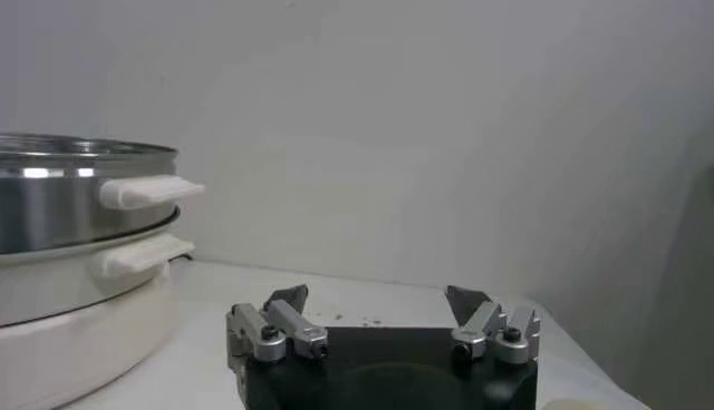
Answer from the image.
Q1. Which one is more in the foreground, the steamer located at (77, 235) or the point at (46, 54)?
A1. steamer located at (77, 235)

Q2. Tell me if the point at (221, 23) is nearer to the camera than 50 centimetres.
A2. No

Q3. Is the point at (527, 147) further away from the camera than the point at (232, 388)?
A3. Yes

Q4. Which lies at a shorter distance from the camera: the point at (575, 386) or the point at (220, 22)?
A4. point at (575, 386)

